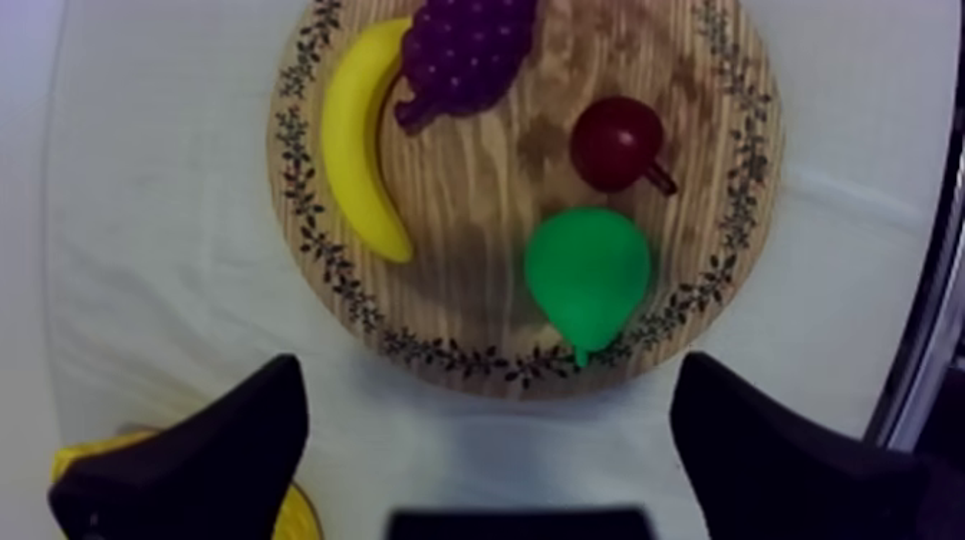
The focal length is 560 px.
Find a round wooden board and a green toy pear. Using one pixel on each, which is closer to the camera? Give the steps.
Round wooden board: at (480, 177), depth: about 34.7 cm
Green toy pear: at (588, 270), depth: about 29.6 cm
Comparison: 29.6 < 34.7
Answer: green toy pear
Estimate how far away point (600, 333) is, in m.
0.315
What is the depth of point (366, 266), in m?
0.362
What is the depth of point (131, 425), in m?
0.447
